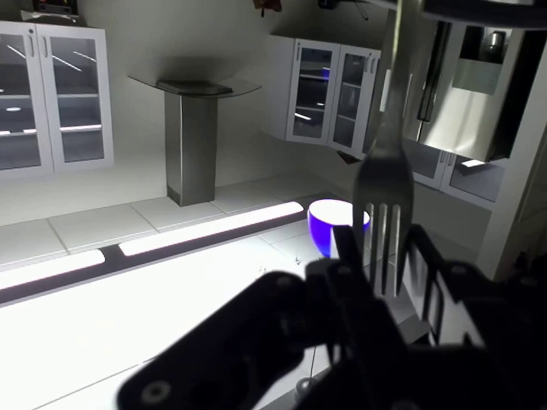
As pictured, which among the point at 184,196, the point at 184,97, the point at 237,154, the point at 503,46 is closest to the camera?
the point at 503,46

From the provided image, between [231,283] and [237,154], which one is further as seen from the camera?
[237,154]

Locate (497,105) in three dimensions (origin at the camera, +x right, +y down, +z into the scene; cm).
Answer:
(143.0, -64.0, 259.4)

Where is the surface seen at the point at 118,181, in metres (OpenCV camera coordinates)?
(-1.321, -0.202, 3.666)

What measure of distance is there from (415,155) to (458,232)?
723 millimetres

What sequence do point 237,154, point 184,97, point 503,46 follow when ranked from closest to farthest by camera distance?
point 503,46 → point 184,97 → point 237,154

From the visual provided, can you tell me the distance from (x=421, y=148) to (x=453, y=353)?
353.7 cm

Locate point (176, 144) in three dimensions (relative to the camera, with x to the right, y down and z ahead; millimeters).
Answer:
(-830, -517, 3656)

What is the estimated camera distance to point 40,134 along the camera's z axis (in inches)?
121.03

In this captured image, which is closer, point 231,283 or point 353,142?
point 231,283

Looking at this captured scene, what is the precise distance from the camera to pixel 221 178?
13.974 ft

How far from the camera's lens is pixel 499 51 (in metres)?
2.630

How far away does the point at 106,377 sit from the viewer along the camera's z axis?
2068mm

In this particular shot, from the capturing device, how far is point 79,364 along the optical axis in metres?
2.120

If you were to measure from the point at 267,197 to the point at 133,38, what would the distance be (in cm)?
182.6

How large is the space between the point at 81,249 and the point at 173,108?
1.335 meters

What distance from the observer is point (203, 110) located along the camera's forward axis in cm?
356.7

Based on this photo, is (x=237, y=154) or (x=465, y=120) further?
(x=237, y=154)

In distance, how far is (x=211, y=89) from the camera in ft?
11.708

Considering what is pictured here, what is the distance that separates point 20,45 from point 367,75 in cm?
282.2

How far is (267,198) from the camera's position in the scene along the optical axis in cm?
418.1

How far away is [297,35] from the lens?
4.153 m

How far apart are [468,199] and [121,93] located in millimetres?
2827
